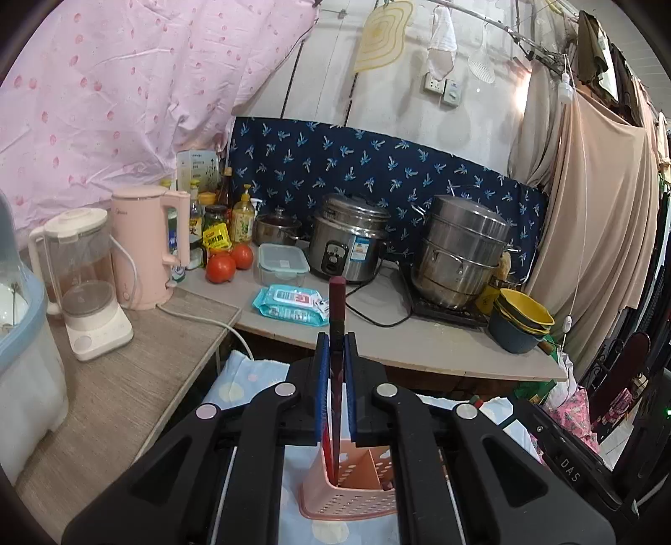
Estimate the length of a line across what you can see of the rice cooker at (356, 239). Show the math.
Physical size ≈ 23.2 cm
Opposite edges: (314, 229), (384, 247)
Size in pixels = sqrt((384 - 314)^2 + (247 - 229)^2) = 72 px
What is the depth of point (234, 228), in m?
0.859
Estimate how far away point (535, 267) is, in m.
0.890
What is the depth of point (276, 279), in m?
0.684
